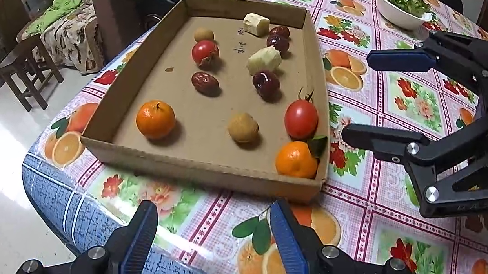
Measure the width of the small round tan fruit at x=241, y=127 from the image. About 2.8 cm
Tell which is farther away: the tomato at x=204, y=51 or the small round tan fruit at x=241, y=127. The tomato
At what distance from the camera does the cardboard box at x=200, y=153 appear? About 21.7 cm
